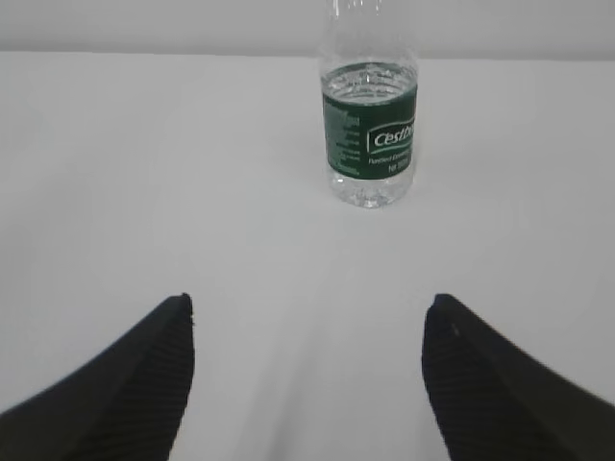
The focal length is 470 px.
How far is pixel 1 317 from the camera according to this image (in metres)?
0.29

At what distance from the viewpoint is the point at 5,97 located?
20.88 inches

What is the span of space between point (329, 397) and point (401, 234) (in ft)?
0.40

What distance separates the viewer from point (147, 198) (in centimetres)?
36.6

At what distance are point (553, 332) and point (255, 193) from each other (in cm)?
21.6

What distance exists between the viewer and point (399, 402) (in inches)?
8.73

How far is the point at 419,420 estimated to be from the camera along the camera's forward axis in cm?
21.5

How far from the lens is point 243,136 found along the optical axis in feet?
1.38

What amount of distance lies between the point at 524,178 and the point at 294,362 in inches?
8.51

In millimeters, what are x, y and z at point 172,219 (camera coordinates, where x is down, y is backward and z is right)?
(4, -344, -100)

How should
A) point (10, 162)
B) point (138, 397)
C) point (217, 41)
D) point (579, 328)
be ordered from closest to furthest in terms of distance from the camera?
1. point (138, 397)
2. point (579, 328)
3. point (10, 162)
4. point (217, 41)

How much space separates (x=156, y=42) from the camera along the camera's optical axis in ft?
1.99

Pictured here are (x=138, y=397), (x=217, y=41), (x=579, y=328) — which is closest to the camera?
(x=138, y=397)

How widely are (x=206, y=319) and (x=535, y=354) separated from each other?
17.5 cm

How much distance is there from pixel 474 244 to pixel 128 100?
0.38 meters

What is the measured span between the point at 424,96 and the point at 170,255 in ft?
0.91

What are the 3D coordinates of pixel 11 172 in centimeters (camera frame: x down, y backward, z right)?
(-3.6, -41.2, -25.9)

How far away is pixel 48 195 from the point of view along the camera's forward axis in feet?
1.25

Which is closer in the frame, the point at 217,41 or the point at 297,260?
the point at 297,260

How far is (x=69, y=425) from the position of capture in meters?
0.07

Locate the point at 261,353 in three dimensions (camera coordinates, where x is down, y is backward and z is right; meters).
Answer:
(0.074, -0.249, -0.025)

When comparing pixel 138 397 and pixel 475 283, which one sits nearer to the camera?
pixel 138 397

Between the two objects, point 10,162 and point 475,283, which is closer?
point 475,283
